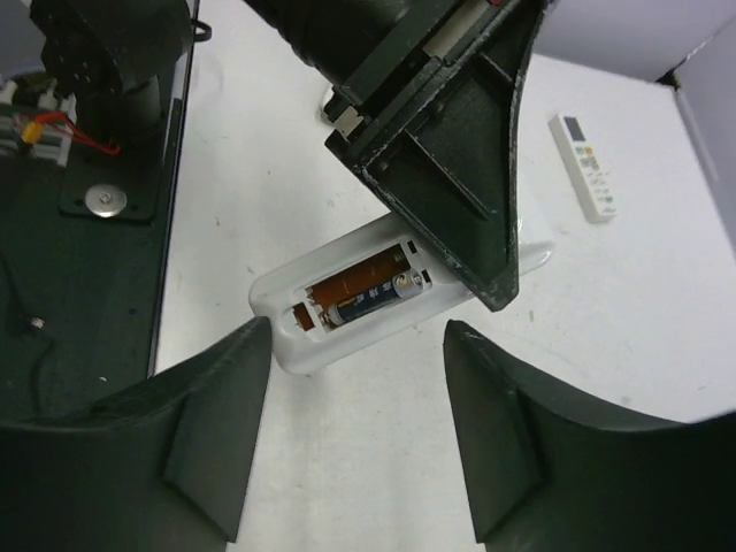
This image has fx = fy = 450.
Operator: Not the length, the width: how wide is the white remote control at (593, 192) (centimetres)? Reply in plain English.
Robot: The real width of the white remote control at (593, 192) is roughly 3.9 centimetres.
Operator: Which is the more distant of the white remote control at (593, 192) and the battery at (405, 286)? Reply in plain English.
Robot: Comparing the white remote control at (593, 192) with the battery at (405, 286), the object at greater depth is the white remote control.
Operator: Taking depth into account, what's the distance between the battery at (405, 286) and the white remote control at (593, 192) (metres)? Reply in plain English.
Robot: Going straight from the battery at (405, 286) to the white remote control at (593, 192) covers 0.445 metres.
